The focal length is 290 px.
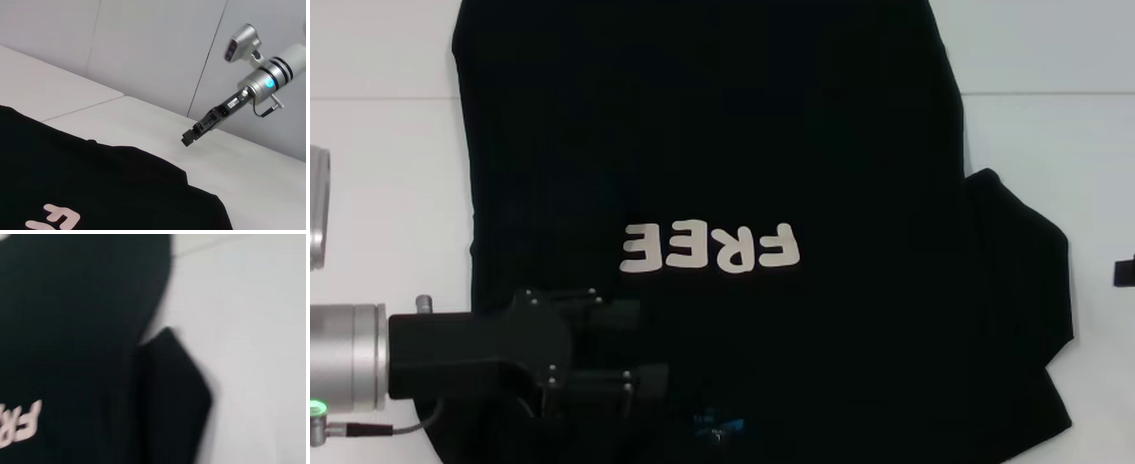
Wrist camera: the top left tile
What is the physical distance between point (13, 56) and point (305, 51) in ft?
2.68

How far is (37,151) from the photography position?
440mm

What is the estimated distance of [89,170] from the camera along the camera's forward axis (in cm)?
42.7

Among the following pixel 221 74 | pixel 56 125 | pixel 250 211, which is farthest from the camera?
pixel 221 74

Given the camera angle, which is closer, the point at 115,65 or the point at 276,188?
the point at 276,188

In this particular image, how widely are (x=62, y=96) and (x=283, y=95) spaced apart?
21.91 inches

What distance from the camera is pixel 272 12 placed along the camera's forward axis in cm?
72.0

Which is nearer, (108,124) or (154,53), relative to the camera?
(108,124)

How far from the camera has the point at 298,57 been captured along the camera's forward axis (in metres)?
0.52

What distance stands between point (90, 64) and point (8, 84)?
0.923ft

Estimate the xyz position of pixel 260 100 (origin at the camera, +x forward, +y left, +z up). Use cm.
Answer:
(51.4, -19.4, 2.8)

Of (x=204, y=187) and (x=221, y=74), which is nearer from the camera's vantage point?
(x=204, y=187)

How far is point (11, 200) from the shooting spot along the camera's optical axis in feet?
1.10

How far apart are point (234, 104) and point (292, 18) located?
35.9 cm

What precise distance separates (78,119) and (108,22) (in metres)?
0.38

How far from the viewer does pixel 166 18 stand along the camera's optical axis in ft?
2.65

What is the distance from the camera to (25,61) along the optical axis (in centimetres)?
91.9

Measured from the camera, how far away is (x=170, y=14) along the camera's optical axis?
2.629 ft

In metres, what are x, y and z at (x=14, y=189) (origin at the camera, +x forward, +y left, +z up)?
(0.351, 0.161, -0.087)

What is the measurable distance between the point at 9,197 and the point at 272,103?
0.66 meters

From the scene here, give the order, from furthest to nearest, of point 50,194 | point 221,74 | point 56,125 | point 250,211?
1. point 221,74
2. point 56,125
3. point 250,211
4. point 50,194

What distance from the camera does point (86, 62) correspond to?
919 millimetres

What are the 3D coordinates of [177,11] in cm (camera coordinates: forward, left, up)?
(79.4, -7.4, 28.5)
